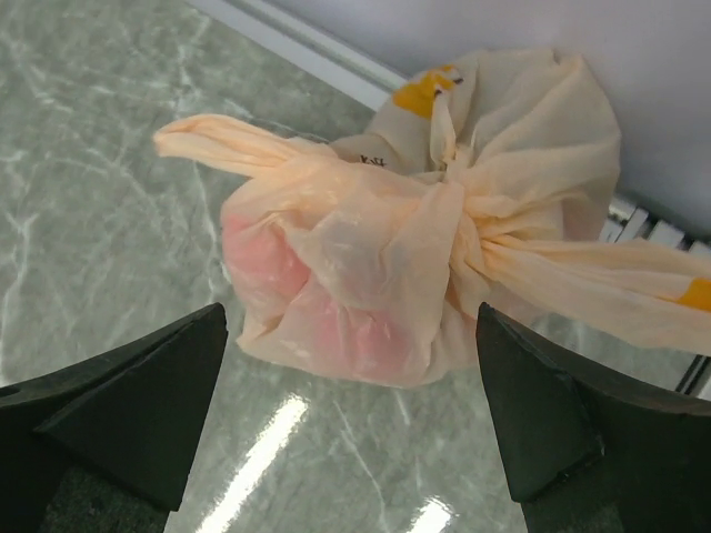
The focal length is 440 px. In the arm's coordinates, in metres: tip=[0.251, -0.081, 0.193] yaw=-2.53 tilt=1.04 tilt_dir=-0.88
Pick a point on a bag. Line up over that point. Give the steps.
Bag: at (369, 243)
Going straight down, the gripper lands at: (381, 324)
Gap right in the picture ~ -0.002 m
Gap up in the picture ~ 0.039 m
Picture right, in the arm's axes = (cos(yaw), sin(yaw)) = (cos(-2.53), sin(-2.53)) = (-0.819, -0.574)
Picture up, in the arm's axes = (-sin(yaw), cos(yaw)) = (0.574, -0.819)
Move = gap right * picture right + gap up * picture up = -0.002 * (-0.819, -0.574) + 0.039 * (0.574, -0.819) = (0.024, -0.031) m
Target = tip + move = (0.251, -0.081) + (0.024, -0.031) = (0.275, -0.112) m
Length of the move = sqrt(0.024**2 + (-0.031)**2) = 0.039 m
Lined up already (within 0.02 m)? 0.039 >= 0.02, so no
